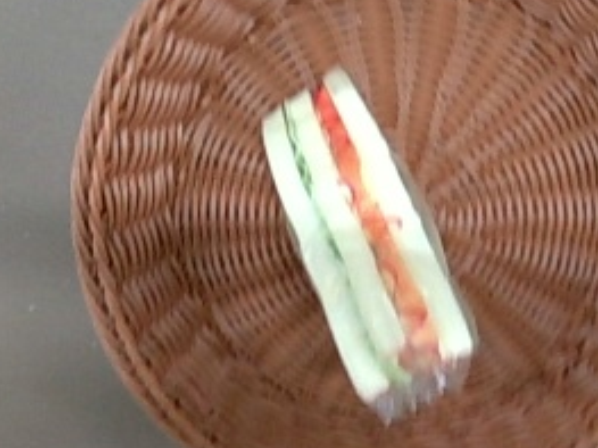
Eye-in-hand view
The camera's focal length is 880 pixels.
<question>90 cm: is point 214,217 farther than that from the camera?
a) Yes b) No</question>
<answer>b)</answer>
<question>Point 433,92: less than 69 cm from camera?
a) No b) Yes</question>
<answer>b)</answer>
<question>the camera and point 105,301 less than 90 cm apart?
a) No b) Yes</question>
<answer>b)</answer>
<question>From point 205,283, how far is point 433,92?
a) 14.4 cm b) 9.8 cm c) 6.7 cm</question>
<answer>a)</answer>
<question>How far away does point 446,169 sit from the point where this was shot?
a) 42.0 cm b) 23.1 cm c) 12.7 cm d) 76.6 cm</question>
<answer>a)</answer>
